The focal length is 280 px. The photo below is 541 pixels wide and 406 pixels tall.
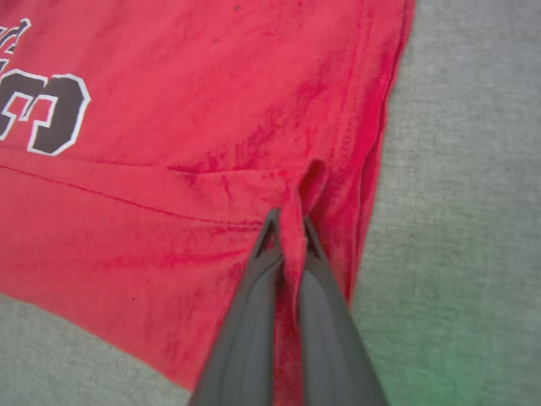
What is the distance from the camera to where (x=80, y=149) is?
5.24 inches

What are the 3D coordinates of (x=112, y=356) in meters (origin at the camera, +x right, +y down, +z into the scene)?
(-0.063, 0.061, 0.110)

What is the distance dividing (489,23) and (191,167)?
0.429ft

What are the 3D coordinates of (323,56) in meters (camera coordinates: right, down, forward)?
(0.021, -0.059, 0.108)

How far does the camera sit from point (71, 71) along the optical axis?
0.484ft

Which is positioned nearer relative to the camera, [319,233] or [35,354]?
[319,233]

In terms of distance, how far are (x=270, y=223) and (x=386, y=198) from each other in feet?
0.13

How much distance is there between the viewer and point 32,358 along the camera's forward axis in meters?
0.12

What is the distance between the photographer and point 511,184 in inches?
3.29

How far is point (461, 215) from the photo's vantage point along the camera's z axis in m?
0.09

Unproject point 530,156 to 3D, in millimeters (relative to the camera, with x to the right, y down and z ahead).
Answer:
(85, -15, 84)

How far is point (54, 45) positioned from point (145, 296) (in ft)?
0.52

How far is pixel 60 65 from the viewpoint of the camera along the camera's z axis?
6.00 inches

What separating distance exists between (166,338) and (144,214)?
0.05 metres

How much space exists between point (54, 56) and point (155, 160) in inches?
4.18

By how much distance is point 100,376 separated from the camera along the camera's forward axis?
0.362 ft

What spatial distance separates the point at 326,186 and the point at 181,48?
0.322ft

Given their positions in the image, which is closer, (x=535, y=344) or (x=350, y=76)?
(x=535, y=344)

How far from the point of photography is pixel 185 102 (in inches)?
4.83

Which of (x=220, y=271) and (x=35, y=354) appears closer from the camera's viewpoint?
(x=220, y=271)

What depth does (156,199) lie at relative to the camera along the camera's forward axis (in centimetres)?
11.3
